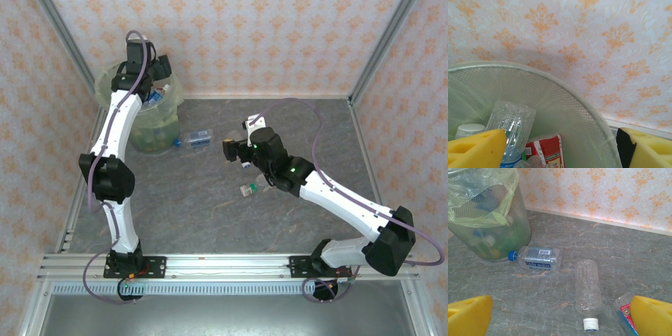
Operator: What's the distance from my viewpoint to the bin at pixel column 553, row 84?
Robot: Depth: 17.6 cm.
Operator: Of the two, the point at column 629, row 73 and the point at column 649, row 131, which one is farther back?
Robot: The point at column 649, row 131 is the more distant one.
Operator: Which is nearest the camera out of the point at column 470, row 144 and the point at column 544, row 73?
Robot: It looks like the point at column 470, row 144 is nearer.
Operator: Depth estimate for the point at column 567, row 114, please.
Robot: It's roughly 18.5 cm from the lens.
